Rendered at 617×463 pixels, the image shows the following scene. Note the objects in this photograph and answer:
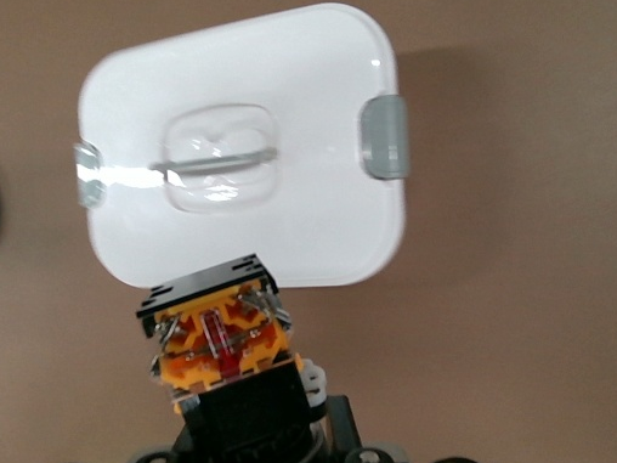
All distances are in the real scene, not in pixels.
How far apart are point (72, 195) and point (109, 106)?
0.29m

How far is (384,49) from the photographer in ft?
1.26

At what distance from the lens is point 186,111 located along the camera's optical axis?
44.8 cm

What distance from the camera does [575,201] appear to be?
0.47m

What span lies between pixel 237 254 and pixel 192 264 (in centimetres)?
5.2

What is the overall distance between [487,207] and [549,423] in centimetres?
23.9

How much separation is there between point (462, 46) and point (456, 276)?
24.6 centimetres

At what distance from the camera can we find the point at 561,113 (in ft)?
1.55

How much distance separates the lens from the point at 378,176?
0.39m

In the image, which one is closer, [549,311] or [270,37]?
[270,37]

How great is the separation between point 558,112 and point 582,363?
10.14 inches

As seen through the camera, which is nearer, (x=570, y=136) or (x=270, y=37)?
(x=270, y=37)

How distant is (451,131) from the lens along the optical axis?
513 millimetres

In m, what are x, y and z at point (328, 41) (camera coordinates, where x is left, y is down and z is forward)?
(-0.017, -0.158, 0.397)

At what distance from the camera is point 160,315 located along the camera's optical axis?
0.395ft

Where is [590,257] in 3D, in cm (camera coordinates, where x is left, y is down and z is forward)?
(-28.4, 2.6, 47.1)

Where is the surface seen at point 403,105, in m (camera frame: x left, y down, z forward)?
(-0.077, -0.102, 0.384)

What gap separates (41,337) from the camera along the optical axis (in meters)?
0.74

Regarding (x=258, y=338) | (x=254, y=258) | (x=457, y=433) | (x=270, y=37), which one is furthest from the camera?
(x=457, y=433)

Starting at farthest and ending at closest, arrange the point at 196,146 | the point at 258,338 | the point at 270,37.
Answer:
the point at 196,146 > the point at 270,37 > the point at 258,338

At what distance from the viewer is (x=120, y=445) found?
2.285 ft

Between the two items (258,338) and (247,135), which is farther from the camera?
(247,135)

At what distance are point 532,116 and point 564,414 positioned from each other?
0.31m
